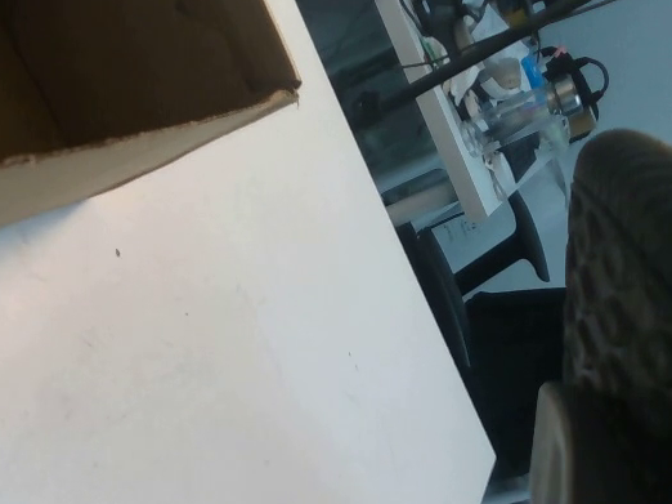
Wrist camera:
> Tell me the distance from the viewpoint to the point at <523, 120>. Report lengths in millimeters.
1266 mm.
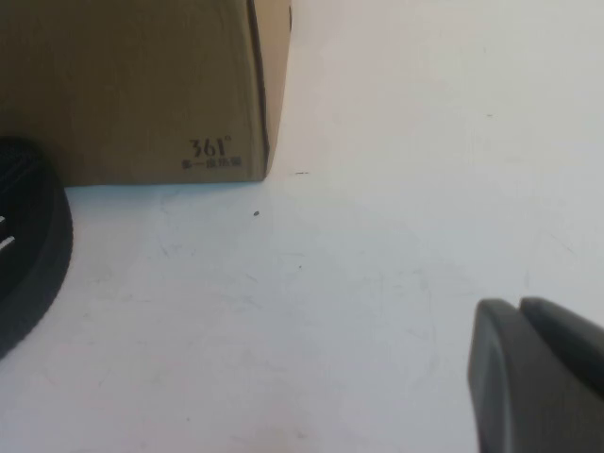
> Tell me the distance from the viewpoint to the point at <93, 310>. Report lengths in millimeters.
288 mm.
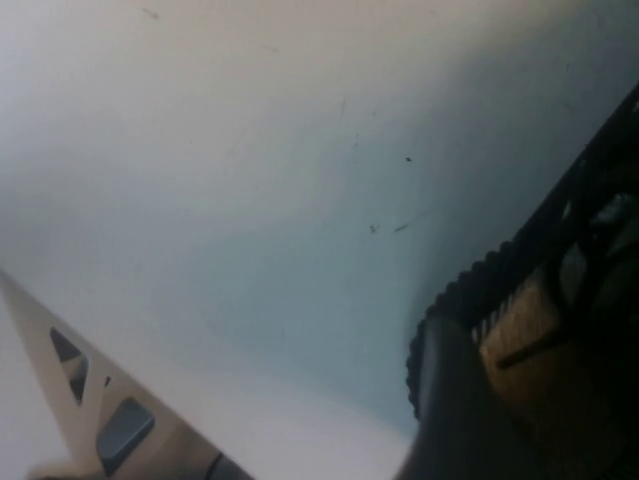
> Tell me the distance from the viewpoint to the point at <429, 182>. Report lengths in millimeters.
237 mm.
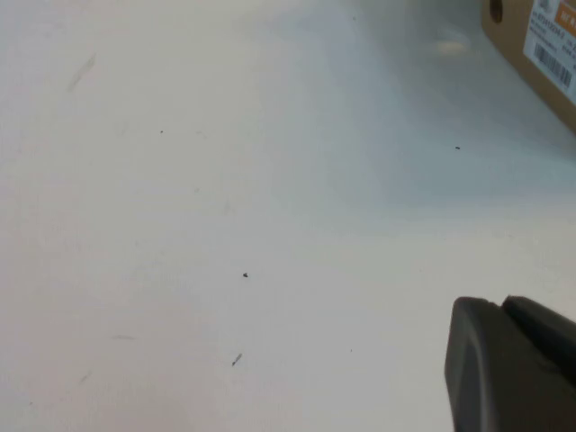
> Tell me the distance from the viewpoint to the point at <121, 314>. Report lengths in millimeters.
269 mm.
